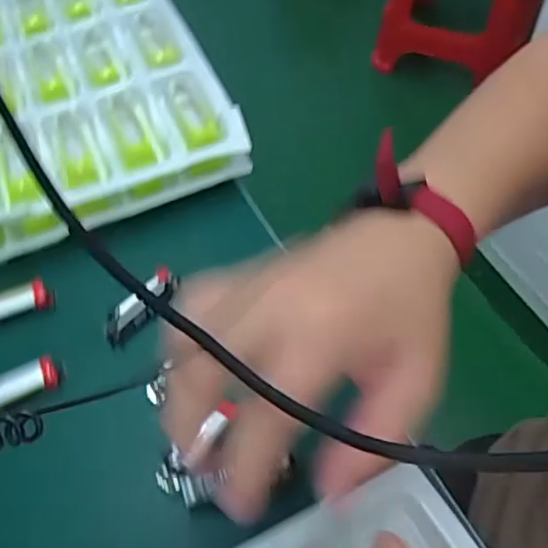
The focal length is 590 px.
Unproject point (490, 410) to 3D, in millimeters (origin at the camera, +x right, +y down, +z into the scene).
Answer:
(440, 278, 1225)

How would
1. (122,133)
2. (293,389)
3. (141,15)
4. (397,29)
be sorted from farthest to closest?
1. (397,29)
2. (141,15)
3. (122,133)
4. (293,389)

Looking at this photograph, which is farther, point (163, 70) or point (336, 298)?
point (163, 70)

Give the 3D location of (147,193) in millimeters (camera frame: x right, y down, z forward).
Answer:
(-102, -65, 469)

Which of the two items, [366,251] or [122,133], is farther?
[122,133]

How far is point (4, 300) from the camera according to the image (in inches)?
16.91

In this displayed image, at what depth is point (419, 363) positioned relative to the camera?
0.250m

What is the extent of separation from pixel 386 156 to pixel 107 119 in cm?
30.1

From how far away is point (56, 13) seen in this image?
1.964 feet

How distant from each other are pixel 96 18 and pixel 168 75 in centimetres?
12.6

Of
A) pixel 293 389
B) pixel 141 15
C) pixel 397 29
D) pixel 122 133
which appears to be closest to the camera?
pixel 293 389

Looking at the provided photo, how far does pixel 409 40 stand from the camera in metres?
1.707

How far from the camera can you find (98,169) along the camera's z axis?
48.1 centimetres

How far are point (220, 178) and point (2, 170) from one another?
0.178 metres

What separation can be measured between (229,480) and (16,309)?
27.5 cm

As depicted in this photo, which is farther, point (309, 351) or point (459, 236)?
point (459, 236)

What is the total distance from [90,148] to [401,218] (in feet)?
1.038

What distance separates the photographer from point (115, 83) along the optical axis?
0.519 metres

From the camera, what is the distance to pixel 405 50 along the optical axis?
1737 mm

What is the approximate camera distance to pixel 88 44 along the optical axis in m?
0.564

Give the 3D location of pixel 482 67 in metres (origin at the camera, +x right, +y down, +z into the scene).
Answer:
(0.601, -0.597, 1.762)

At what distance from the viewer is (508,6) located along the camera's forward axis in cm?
162.4

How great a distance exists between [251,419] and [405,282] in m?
0.094
